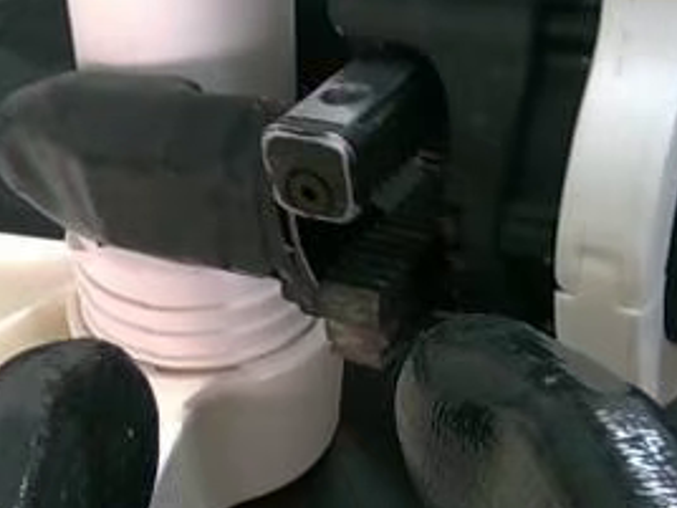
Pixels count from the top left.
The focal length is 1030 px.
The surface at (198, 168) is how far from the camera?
0.138 m, roughly.
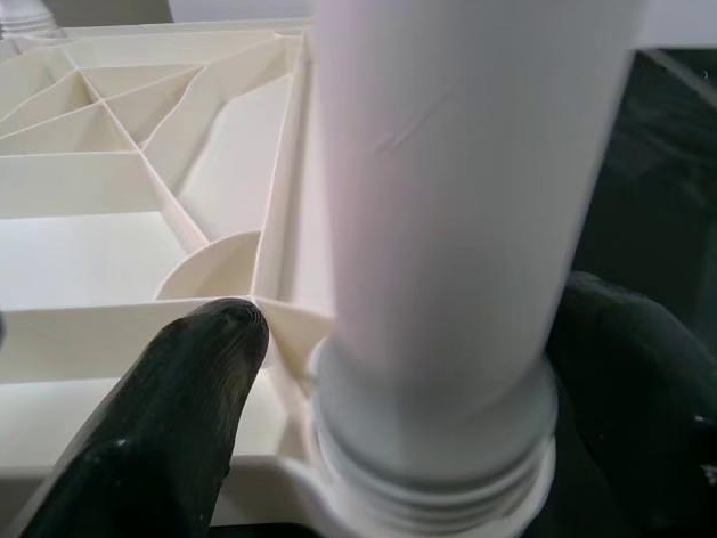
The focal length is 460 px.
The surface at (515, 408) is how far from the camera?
0.073 m, roughly.
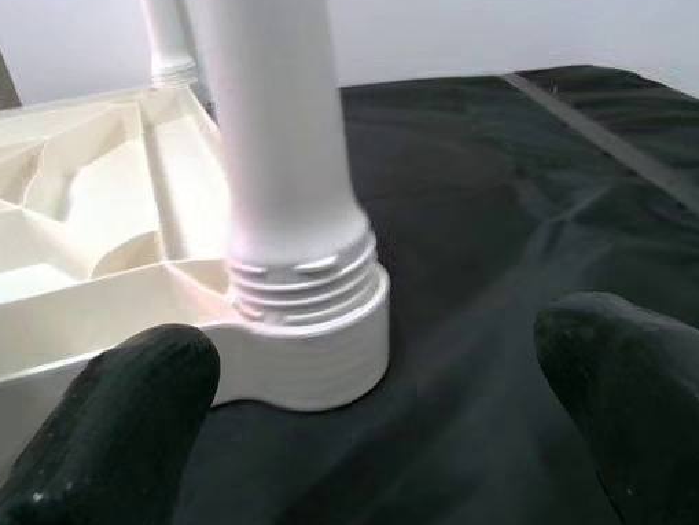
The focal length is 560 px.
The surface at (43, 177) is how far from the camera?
0.378 m, roughly.
